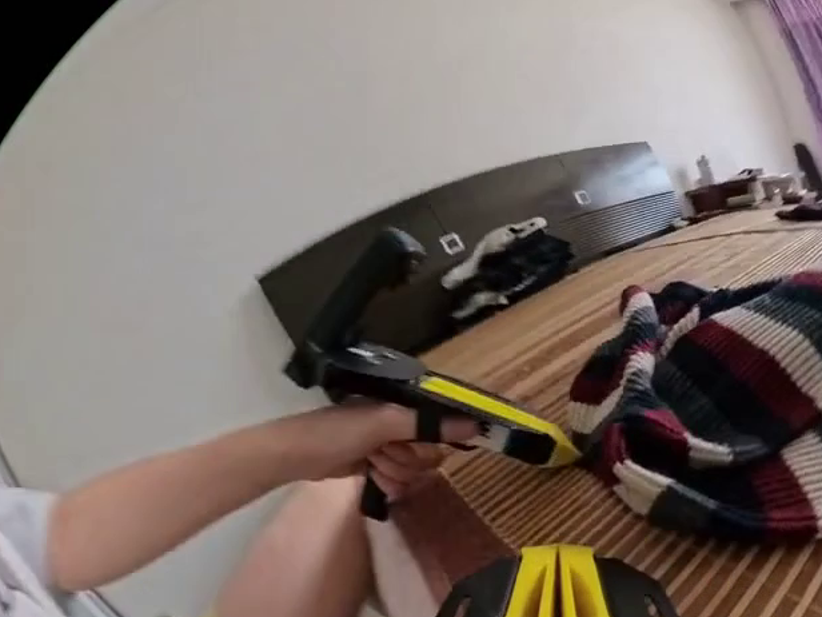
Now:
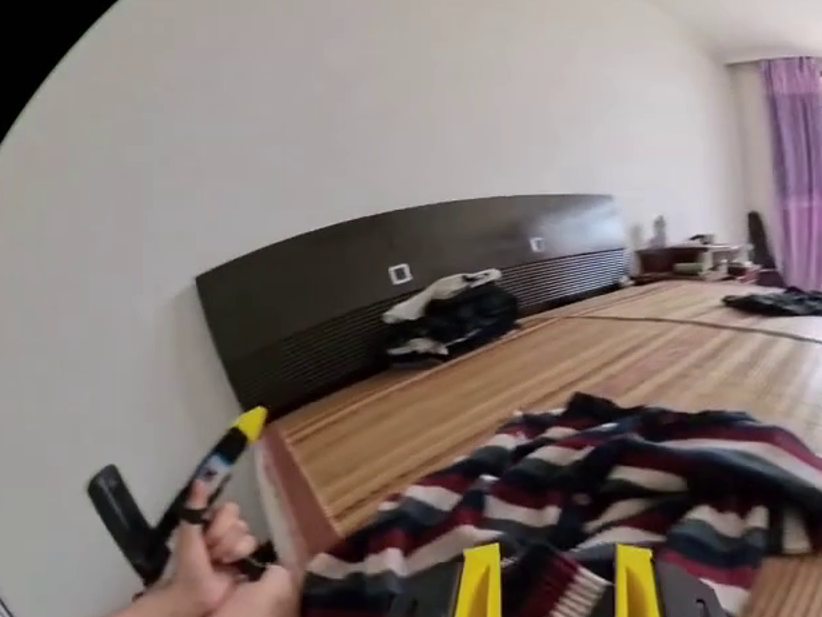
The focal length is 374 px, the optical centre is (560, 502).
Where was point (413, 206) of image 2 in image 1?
[452, 181]
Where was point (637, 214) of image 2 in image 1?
[678, 158]
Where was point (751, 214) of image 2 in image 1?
[797, 146]
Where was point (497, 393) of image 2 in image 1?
[561, 311]
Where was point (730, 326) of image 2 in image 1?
[783, 229]
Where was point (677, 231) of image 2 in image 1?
[722, 168]
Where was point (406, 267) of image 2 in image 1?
[456, 237]
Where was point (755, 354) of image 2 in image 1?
[810, 243]
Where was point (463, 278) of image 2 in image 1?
[511, 230]
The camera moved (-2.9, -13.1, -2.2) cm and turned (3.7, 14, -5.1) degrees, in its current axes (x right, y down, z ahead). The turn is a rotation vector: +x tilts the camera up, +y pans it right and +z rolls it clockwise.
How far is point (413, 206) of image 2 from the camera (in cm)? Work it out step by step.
In image 1: (452, 181)
Lens distortion: too large to triangulate
Estimated depth: about 129.3 cm
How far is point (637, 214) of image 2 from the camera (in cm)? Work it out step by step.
In image 1: (678, 158)
Lens distortion: too large to triangulate
Estimated depth: about 221.7 cm
